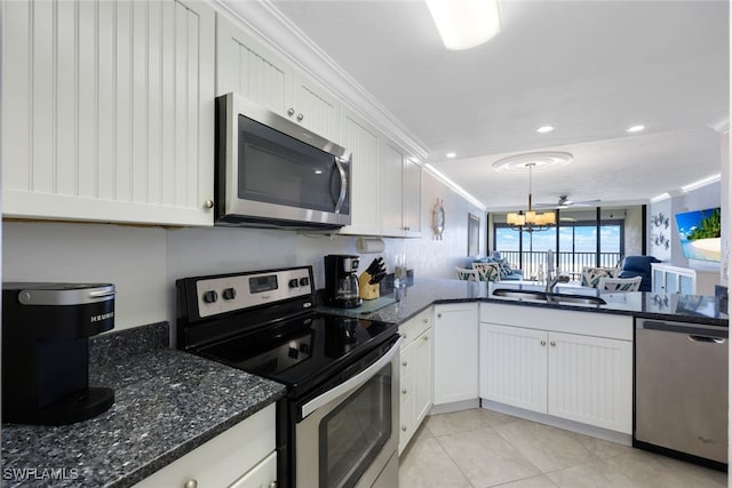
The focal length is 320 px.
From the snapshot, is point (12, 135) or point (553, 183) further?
point (553, 183)

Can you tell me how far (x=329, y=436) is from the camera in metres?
1.11

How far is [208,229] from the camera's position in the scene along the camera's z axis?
142 cm

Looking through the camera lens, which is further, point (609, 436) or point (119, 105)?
point (609, 436)

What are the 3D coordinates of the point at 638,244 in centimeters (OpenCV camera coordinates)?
(693, 0, 809)

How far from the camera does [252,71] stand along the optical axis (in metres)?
1.26

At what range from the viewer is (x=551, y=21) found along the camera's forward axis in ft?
4.49

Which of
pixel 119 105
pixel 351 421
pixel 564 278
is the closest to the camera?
pixel 119 105

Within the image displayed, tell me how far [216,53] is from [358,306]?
1.44m

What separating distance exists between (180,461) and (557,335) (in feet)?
7.25

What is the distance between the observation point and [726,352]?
5.67 feet

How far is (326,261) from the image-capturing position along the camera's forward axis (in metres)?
2.06

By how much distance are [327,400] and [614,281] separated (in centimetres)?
450

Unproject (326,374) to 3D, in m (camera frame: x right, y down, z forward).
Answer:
(-0.13, 0.44, 1.07)

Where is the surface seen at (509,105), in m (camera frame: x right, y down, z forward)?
(0.97, -0.93, 2.15)

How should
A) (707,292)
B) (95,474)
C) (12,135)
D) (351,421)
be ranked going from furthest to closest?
(707,292), (351,421), (12,135), (95,474)

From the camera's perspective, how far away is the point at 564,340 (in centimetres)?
211

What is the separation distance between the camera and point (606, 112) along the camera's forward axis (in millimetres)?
2217

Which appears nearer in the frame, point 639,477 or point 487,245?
point 639,477

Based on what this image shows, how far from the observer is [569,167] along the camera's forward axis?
448 cm

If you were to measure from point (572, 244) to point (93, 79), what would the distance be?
34.6 feet

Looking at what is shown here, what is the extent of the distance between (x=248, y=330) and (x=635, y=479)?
7.31 feet

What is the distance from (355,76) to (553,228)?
30.3 feet
